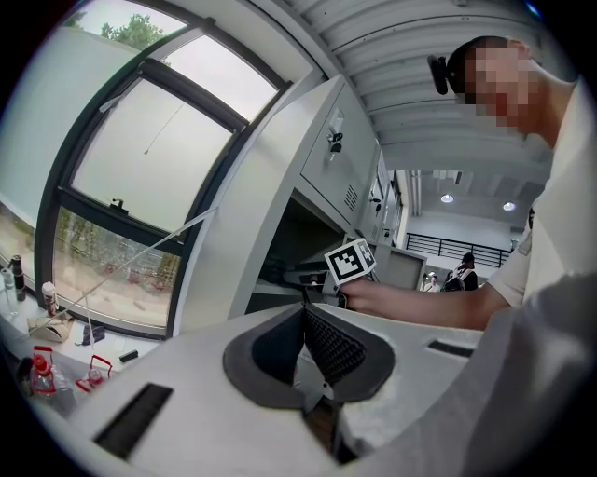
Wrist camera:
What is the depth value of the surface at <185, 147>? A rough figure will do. The camera is 57cm from the surface at <185, 147>.
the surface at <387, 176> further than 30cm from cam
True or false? True
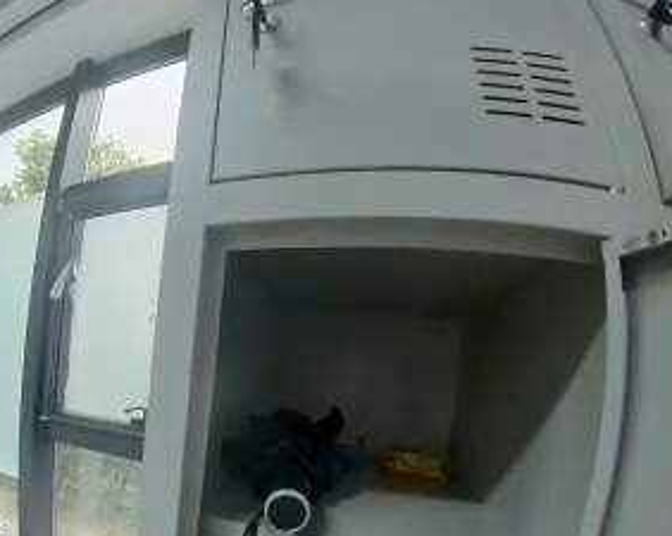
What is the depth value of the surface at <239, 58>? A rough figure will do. The camera is 27cm from the surface at <239, 58>.
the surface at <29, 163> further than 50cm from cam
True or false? True
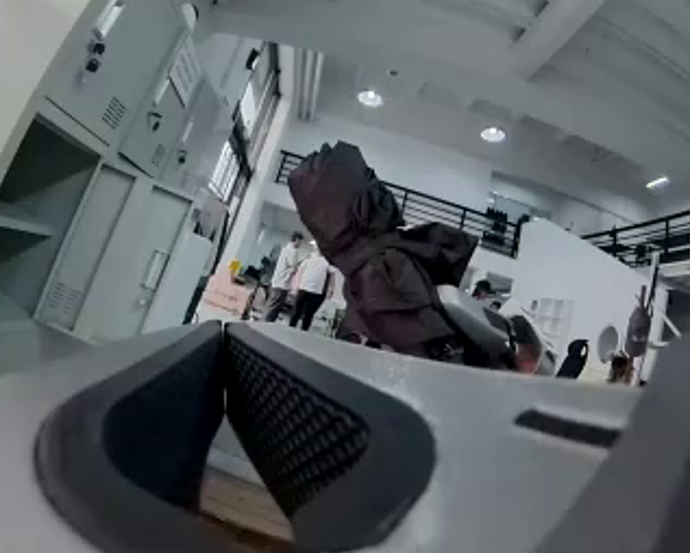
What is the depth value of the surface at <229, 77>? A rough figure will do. The camera is 227cm from the surface at <229, 77>.
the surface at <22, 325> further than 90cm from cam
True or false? False
